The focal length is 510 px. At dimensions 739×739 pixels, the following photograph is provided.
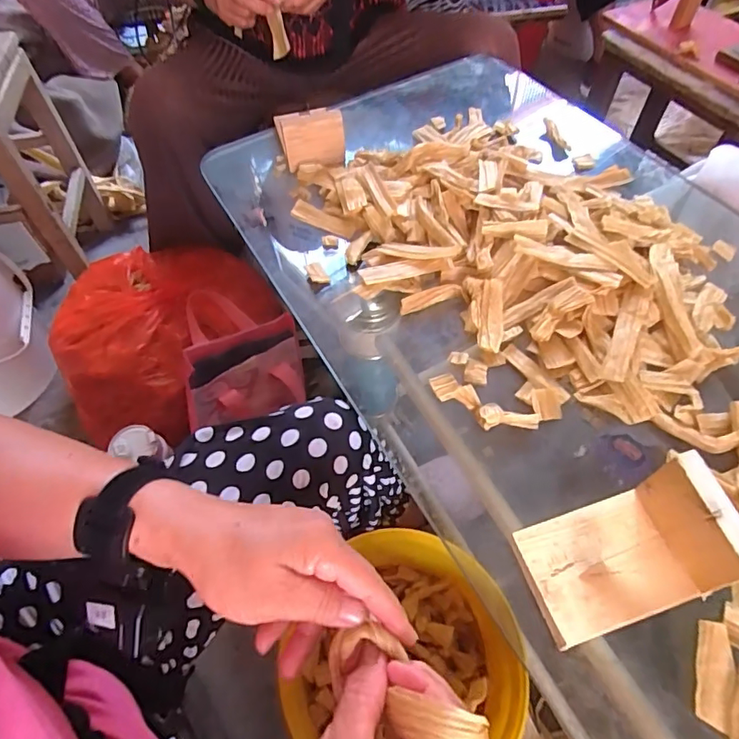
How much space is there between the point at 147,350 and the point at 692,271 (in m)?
0.736

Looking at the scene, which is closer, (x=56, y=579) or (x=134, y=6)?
(x=56, y=579)

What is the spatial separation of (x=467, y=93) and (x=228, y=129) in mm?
375

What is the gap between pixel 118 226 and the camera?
119.5 centimetres

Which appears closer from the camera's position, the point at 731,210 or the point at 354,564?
the point at 354,564

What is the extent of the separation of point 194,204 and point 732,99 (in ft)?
2.838

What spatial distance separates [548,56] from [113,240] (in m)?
1.539

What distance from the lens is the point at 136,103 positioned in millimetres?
741

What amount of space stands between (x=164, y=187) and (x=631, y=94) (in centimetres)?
119.8

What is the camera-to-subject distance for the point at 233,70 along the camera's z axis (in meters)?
0.797

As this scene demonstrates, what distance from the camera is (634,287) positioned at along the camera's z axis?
485 mm

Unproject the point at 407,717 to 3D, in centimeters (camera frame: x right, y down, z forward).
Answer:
(1.8, 17.1, 27.3)

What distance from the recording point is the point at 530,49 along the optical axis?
4.920 feet

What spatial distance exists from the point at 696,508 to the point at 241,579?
289 millimetres

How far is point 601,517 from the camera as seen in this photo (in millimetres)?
399

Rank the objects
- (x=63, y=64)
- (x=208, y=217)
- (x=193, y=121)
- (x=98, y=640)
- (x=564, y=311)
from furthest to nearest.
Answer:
(x=63, y=64), (x=208, y=217), (x=193, y=121), (x=564, y=311), (x=98, y=640)

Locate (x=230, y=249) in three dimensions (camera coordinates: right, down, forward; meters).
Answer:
(-0.261, -0.228, 0.922)

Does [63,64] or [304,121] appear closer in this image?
[304,121]

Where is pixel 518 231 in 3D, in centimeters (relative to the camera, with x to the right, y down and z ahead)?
(14.9, -14.3, 50.6)

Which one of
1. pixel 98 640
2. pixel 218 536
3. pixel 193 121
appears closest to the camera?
pixel 218 536

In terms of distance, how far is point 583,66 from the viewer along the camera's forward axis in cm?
160.9

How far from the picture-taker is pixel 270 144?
0.657 metres

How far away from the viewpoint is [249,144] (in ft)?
2.180
